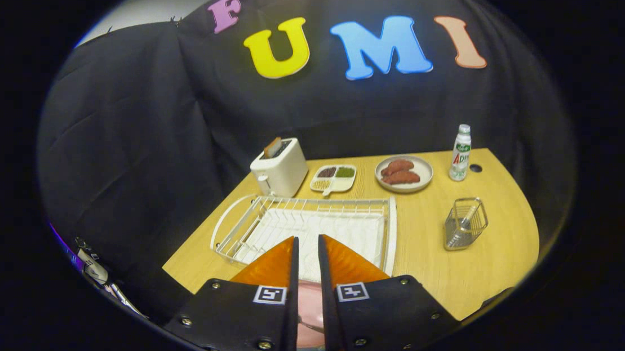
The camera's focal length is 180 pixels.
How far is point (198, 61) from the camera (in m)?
0.71
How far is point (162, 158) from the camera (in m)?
0.68
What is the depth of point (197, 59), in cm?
69.9
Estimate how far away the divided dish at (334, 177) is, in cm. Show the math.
Real span ≈ 15.8 cm
Opposite edges: (311, 180), (354, 180)
Apparent span = 354 − 311 = 43 px
Depth = focal length × real span / apparent span = 180 × 15.8 / 43 = 66.1 cm
